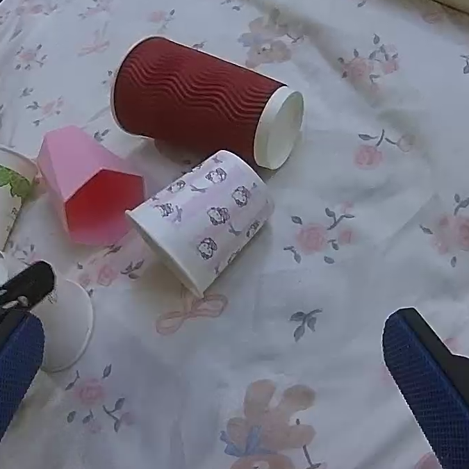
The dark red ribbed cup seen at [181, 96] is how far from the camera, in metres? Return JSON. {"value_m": 0.290}
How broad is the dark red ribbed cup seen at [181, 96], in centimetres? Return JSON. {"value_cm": 6.8}
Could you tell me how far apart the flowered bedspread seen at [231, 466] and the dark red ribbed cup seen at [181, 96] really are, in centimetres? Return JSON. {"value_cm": 23.6}
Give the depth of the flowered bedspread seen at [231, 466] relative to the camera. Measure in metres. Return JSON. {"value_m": 0.200}
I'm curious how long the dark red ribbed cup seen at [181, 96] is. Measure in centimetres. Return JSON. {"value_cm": 14.0}
